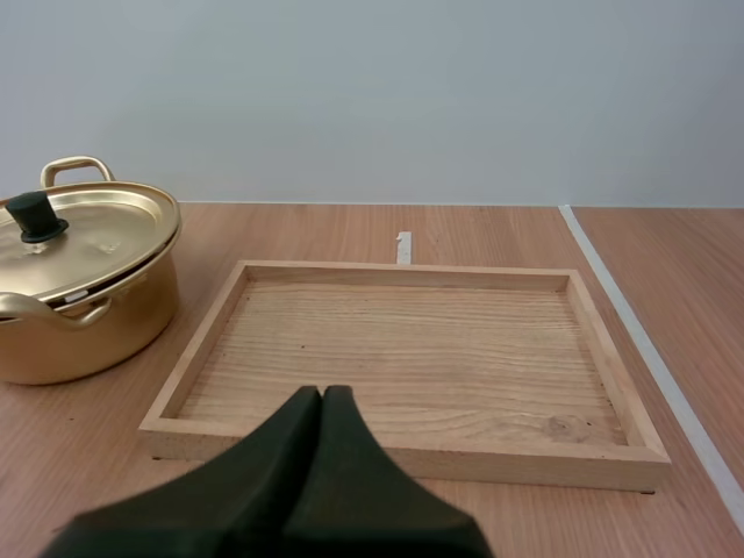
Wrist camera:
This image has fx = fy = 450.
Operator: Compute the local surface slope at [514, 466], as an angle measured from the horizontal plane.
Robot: 86°
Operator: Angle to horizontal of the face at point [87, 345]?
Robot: 74°
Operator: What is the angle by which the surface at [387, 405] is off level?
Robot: 1°
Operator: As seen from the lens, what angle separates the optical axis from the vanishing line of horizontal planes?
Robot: 36°
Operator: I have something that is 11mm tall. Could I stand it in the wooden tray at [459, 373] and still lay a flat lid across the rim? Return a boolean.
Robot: true
